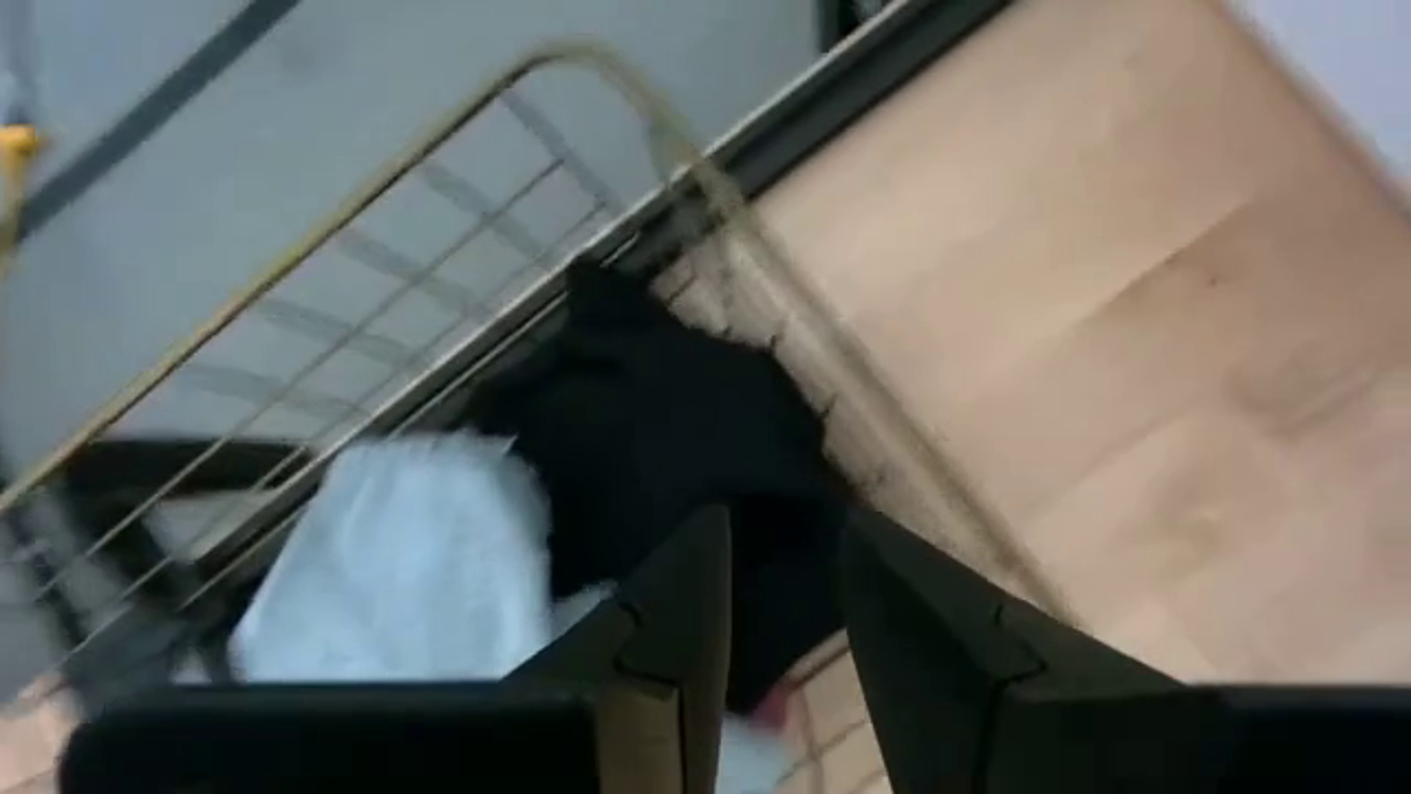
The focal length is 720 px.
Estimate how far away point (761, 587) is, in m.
0.21
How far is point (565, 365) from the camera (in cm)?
22.6
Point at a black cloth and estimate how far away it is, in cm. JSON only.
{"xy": [658, 417], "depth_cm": 21.3}
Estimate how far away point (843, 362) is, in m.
0.27
